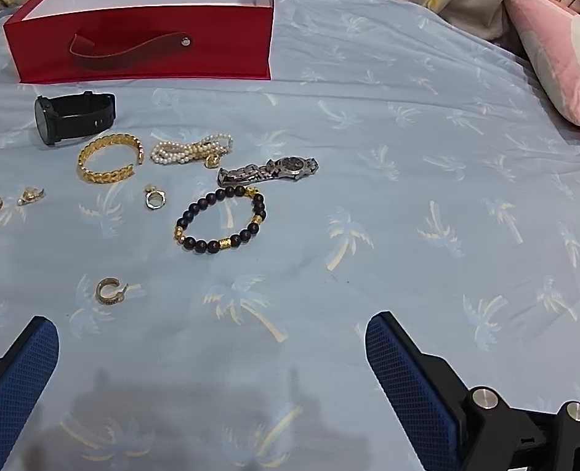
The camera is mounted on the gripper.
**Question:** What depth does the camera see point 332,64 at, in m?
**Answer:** about 0.481 meters

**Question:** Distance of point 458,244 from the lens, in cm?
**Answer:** about 29.4 centimeters

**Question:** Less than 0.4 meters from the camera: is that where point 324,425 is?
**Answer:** yes

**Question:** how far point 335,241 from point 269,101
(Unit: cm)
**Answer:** about 18.5 centimeters

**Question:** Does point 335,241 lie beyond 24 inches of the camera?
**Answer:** no

